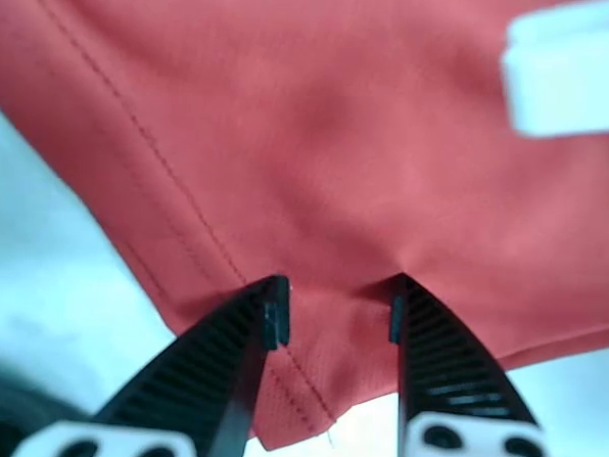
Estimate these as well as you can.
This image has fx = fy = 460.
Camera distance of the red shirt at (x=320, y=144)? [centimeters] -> Its depth is about 11.5 centimeters.
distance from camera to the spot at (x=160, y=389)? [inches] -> It's 3.5 inches away.
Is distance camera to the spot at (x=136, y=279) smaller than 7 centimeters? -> no
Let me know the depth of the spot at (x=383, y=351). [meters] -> Roughly 0.143 meters from the viewpoint.
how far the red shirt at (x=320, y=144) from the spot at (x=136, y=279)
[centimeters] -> Estimated: 6.0 centimeters.
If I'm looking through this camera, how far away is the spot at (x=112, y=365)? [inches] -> Its depth is about 5.6 inches.
